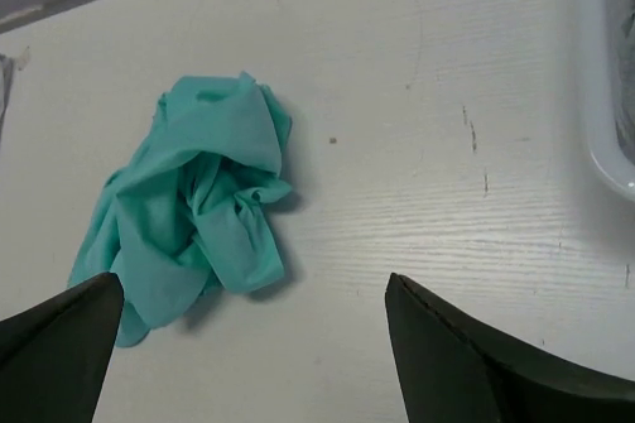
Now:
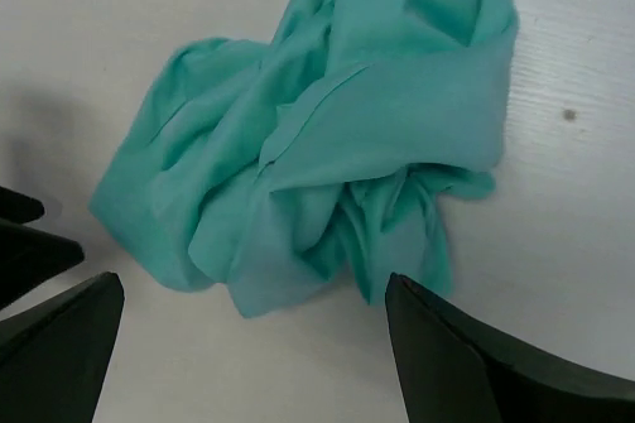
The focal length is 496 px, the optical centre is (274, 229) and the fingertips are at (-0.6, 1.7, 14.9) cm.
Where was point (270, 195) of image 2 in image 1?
[118, 195]
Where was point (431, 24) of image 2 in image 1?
[215, 104]
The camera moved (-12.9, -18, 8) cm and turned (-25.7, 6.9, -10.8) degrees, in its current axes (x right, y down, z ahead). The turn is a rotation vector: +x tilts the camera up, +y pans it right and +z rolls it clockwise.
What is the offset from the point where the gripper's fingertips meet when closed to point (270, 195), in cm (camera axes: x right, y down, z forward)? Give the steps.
In image 1: (118, 195)
Lens distortion: small
Corrected for the turn = (118, 195) rotated by (25.7, -6.9, 10.8) degrees = (51, -105)
Parallax in y = -105 - 195 = -300 px
Pixels from centre = -105 - 229 = -334 px
Depth = (focal length × move down - pixels from centre × move ahead) / parallax = (496 × (-18) - (-334) × 8) / (-300) = (-8928 - (-2672)) / (-300) = -6256 / (-300) = 20.9 cm
Right of the camera = (x - centre x) × depth / focal length = (270 - 274) × 20.9 / 496 = -0.2 cm
Down from the camera = (y - centre y) × depth / focal length = (195 - 229) × 20.9 / 496 = -1.4 cm
From the fingertips = (right, down, depth) - fingertips = (-0.2, -1.4, 20.9) - (-0.6, 1.7, 14.9) = (0.4, -3.1, 6.0) cm
Between the fingers? no
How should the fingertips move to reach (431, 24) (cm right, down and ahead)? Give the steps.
In image 1: (215, 104)
Lens distortion: small
Corrected for the turn = (215, 104) rotated by (25.7, -6.9, 10.8) degrees = (185, -210)
Parallax in x = 185 - 431 = -246 px
Pixels from centre = 185 - 274 = -89 px
Depth = (focal length × move right - pixels from centre × move ahead) / parallax = (496 × (-12.9) - (-89) × 8) / (-246) = (-6398.4 - (-712)) / (-246) = -5686.4 / (-246) = 23.1 cm
Right of the camera ≈ 7.4 cm
Down from the camera ≈ -9.7 cm
From the fingertips = (right, down, depth) - fingertips = (7.4, -9.7, 23.1) - (-0.6, 1.7, 14.9) = (8.0, -11.4, 8.2) cm
Between the fingers? no
